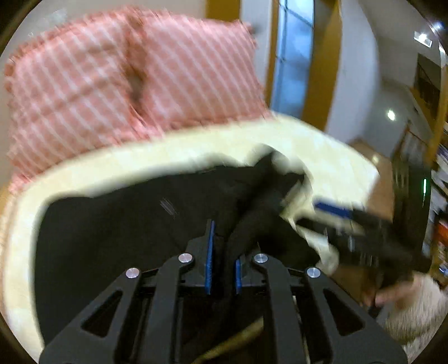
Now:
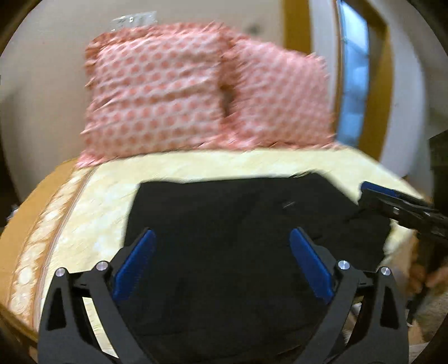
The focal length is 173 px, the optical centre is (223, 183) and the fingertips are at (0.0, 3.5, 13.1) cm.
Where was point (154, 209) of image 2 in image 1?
[53, 231]
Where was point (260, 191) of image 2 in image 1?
[141, 197]
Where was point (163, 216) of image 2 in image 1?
[59, 238]
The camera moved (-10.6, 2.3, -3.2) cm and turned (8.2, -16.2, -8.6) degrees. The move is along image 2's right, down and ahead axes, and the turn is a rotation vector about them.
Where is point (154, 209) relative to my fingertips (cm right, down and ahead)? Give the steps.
Same point in image 1: (53, 231)
Lens distortion: too large to triangulate
Depth ~ 23.8 cm
Right of the camera ~ -10.3 cm
Down from the camera ~ 3.9 cm
From the fingertips = (right, down, depth) - fingertips = (-10.3, 3.9, 23.8) - (0.0, 3.5, 13.1) = (-10.3, 0.4, 10.7) cm
Is that point where the fingertips would close? no
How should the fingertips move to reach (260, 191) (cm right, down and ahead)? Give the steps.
Same point in image 1: (141, 197)
Lens distortion: small
Corrected for the turn = (141, 197) rotated by (-8.2, 16.2, 8.6) degrees = (191, 212)
Parallax in x = 191 - 260 = -69 px
Pixels from centre = 191 - 223 = -32 px
Depth = (focal length * move right - pixels from centre * move ahead) / parallax = (173 * (-10.6) - (-32) * (-3.2)) / (-69) = (-1833.8 - 102.4) / (-69) = -1936.2 / (-69) = 28.1 cm
Right of the camera ~ 6.1 cm
Down from the camera ~ 1.5 cm
From the fingertips = (right, down, depth) - fingertips = (6.1, 1.5, 28.1) - (0.0, 3.5, 13.1) = (6.1, -2.0, 15.0) cm
Is that point where the fingertips would close? no
